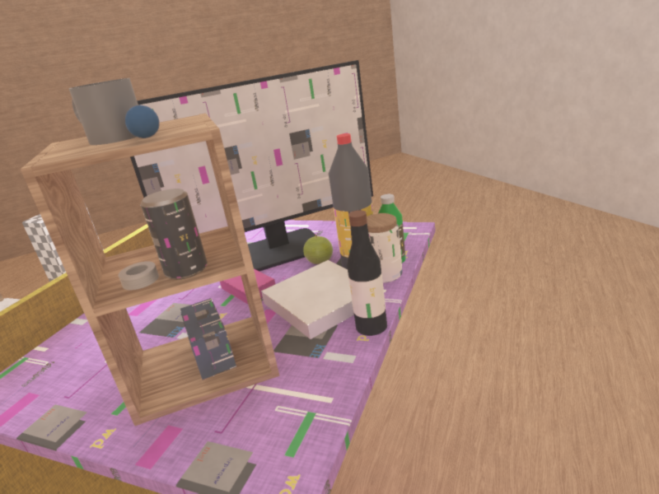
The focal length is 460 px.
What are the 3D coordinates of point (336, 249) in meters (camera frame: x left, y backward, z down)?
(-0.018, -1.191, 0.007)

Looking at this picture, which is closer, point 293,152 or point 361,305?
point 361,305

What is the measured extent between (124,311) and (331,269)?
429 mm

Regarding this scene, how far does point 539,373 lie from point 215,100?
62.39 inches

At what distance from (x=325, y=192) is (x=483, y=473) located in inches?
40.85

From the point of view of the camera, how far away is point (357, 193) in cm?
98.0

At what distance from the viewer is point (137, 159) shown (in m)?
1.019

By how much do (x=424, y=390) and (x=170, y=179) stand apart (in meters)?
1.299

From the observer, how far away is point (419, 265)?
1088mm

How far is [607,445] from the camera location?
1.498m

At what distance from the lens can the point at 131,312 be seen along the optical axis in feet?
3.444

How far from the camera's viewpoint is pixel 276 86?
107.8 cm

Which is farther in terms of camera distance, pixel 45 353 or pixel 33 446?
pixel 45 353

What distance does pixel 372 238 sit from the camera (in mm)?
957

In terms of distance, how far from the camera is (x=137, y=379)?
30.43 inches

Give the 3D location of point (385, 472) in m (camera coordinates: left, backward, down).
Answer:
(-0.185, -1.525, 0.750)

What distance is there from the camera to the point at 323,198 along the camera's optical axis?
4.022 feet

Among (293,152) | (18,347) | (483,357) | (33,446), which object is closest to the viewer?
(33,446)

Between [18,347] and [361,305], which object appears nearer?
[361,305]

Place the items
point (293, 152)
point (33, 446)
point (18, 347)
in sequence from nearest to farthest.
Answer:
point (33, 446), point (18, 347), point (293, 152)

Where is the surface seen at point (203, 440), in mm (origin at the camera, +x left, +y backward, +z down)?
(186, -675, 286)

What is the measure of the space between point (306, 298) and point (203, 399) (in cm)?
28.2

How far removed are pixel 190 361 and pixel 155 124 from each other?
435 mm
